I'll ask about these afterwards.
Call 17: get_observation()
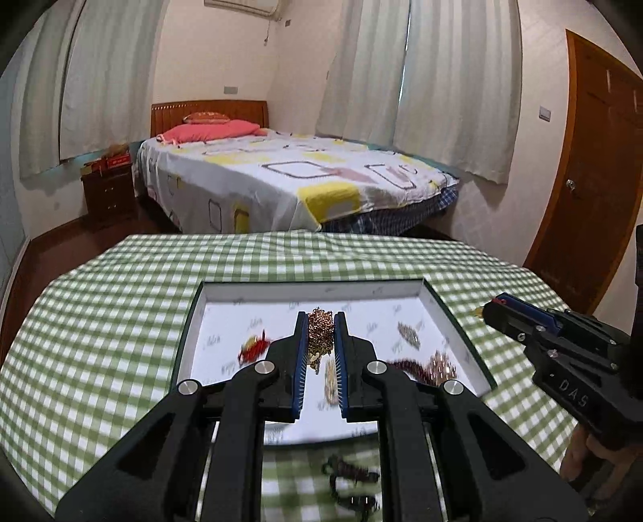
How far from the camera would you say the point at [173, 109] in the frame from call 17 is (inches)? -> approx. 66 inches
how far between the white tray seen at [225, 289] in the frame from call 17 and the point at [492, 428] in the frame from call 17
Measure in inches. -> approx. 13 inches
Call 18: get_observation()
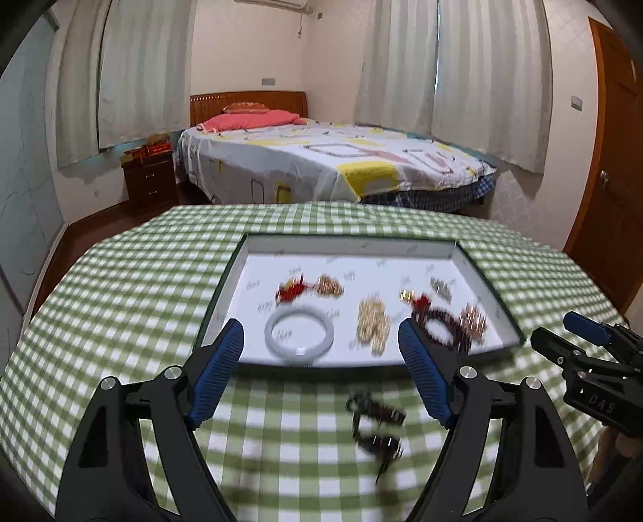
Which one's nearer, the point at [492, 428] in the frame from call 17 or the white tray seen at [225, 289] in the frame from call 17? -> the point at [492, 428] in the frame from call 17
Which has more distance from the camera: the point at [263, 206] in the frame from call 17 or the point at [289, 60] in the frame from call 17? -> the point at [289, 60] in the frame from call 17
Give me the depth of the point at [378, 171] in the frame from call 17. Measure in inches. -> approx. 40 inches
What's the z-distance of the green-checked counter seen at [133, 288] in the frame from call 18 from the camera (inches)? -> approx. 11 inches
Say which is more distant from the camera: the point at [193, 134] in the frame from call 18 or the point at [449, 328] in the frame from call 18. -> the point at [193, 134] in the frame from call 18
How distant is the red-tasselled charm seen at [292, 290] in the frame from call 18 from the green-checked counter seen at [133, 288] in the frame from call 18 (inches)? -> approx. 9 inches
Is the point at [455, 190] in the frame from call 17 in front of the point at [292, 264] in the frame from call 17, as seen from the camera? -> no
